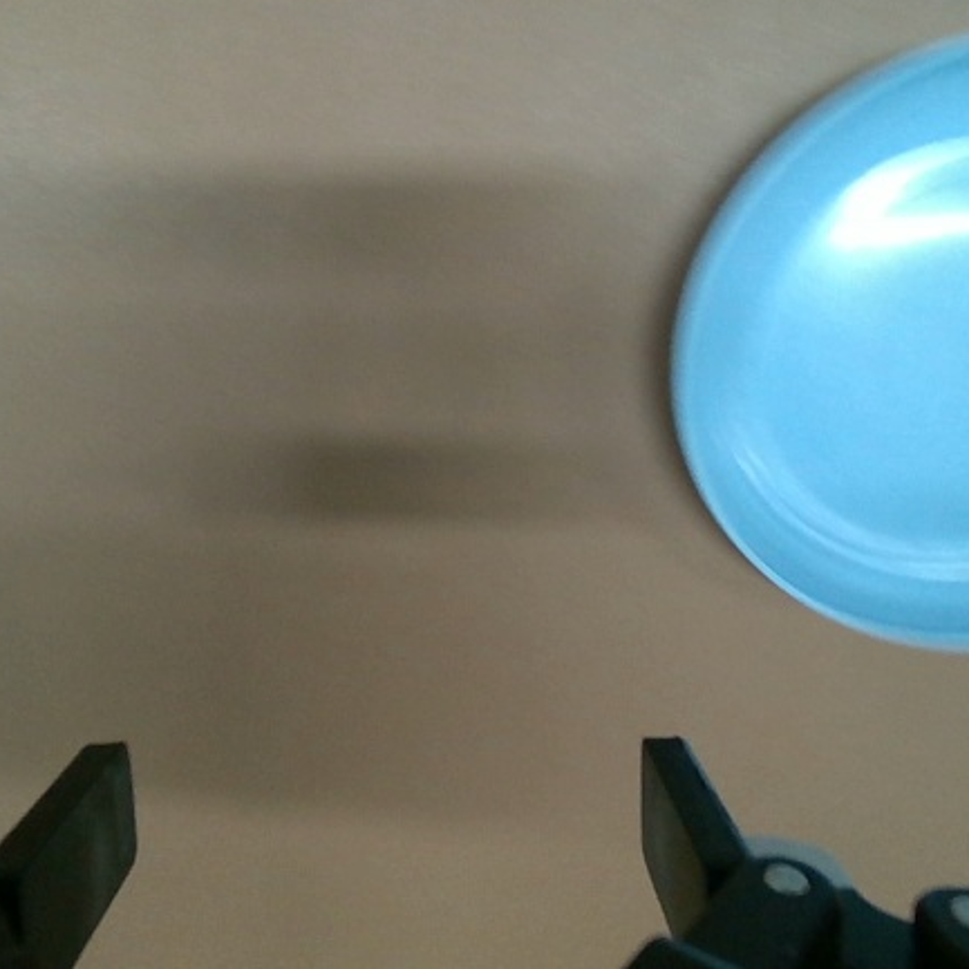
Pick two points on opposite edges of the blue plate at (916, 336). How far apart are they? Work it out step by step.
Actual size ≈ 18.9 cm
Opposite edges: (914, 54), (914, 641)
Apparent size = 641 - 54 = 587 px
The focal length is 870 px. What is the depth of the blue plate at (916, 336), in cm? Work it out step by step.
Distance from the camera = focal length · actual size / apparent size = 870 · 18.9 / 587 = 28.0 cm
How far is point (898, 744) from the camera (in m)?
0.334
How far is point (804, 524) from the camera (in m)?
0.305
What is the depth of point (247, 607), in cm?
35.8
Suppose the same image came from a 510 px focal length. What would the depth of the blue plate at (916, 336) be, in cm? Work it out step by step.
Distance from the camera = focal length · actual size / apparent size = 510 · 18.9 / 587 = 16.4 cm
